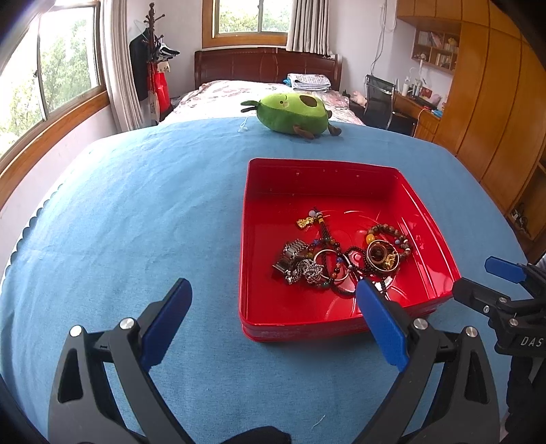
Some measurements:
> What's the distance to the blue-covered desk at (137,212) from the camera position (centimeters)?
around 30.1 cm
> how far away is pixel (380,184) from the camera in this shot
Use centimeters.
around 32.9 cm
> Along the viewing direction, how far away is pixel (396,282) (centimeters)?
around 24.0 cm
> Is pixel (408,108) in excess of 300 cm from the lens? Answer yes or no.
no
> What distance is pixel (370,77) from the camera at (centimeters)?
around 165.3 cm
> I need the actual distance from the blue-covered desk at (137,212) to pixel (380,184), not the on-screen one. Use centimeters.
around 42.2 cm
